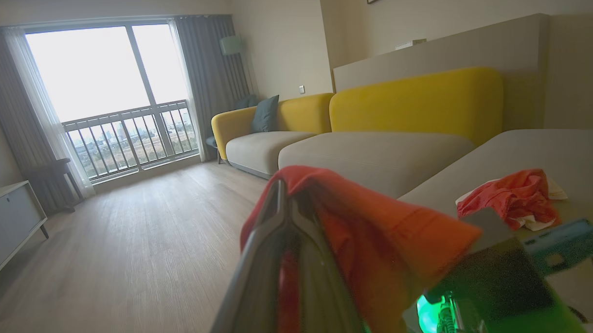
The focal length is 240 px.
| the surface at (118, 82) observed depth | 2.94 meters |
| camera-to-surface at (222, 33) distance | 3.37 meters |
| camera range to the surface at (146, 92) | 3.13 meters |
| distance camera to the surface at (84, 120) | 2.81 meters |
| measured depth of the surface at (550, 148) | 0.74 meters |
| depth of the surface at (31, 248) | 1.70 meters |
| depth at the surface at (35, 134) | 2.33 meters |
